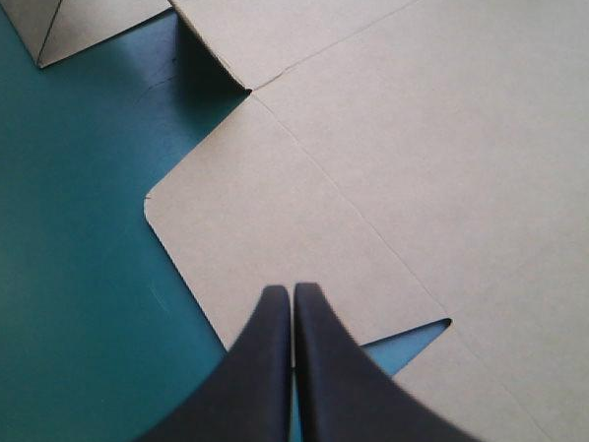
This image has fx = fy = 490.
What's the camera depth reading for the point at 551,429, in inches? No need to be exact. Write numbers in words.
nine inches
Is it the point at 535,10 or the point at 197,174 that's closer to the camera?
the point at 197,174
Report the depth value at the point at 162,356. Measure in inches. No need to be exact. Write numbers in words.
ten inches
How far back from the lens is the point at 346,303, in inches? No need to be exact. Write numbers in words.
ten inches
How far into the scene is the point at 127,207, counting from the camera, in inches? No need to be exact. Write numbers in words.
eleven inches
Say how far the point at 444,341 is from the point at 197,174. Measure in inches. No need to be exact. Write numbers in words.
six inches
Depth to the point at 444,341, please. Measure in inches. No need to be exact. Write numbers in words.
ten inches
